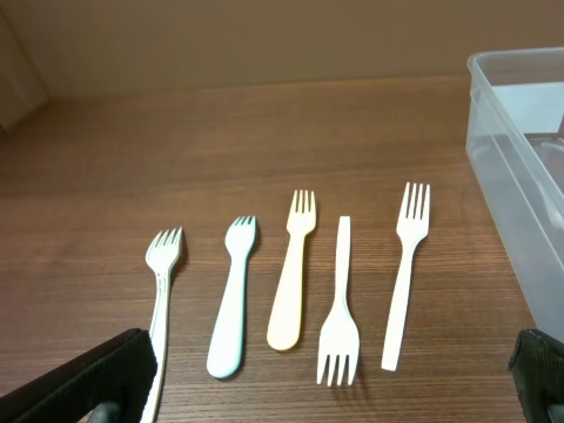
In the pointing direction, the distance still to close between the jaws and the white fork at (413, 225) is 226 millimeters.
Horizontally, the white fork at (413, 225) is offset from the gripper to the right.
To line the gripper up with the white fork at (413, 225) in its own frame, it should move 68 millimeters to the right and 86 millimeters down.
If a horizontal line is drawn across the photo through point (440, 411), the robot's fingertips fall above it.
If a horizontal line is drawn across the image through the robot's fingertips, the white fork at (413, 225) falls above it.
